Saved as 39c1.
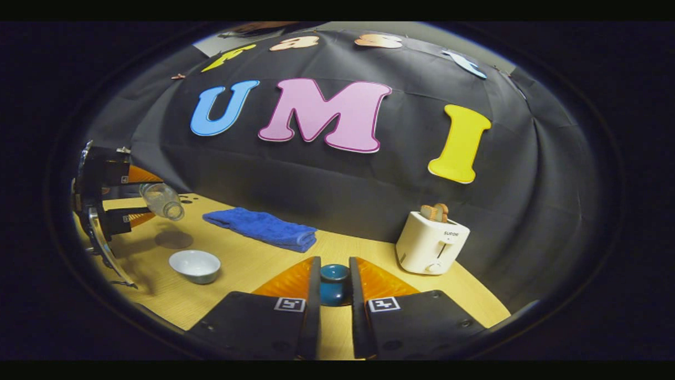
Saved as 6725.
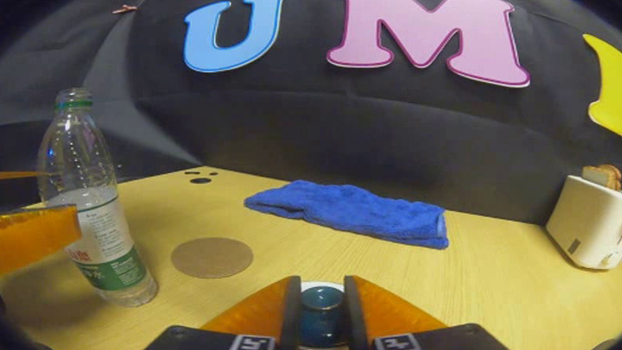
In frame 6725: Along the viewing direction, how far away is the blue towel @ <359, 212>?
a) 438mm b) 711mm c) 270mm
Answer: a) 438mm
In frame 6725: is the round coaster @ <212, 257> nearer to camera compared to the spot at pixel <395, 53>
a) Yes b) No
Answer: a) Yes
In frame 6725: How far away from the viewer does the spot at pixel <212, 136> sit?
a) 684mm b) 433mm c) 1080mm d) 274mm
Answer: a) 684mm
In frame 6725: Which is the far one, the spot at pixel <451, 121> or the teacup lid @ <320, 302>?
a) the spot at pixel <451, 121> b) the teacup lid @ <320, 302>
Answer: a) the spot at pixel <451, 121>
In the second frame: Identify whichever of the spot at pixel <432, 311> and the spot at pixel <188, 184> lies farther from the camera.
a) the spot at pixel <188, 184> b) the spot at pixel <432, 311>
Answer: a) the spot at pixel <188, 184>
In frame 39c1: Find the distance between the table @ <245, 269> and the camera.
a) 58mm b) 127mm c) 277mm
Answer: c) 277mm
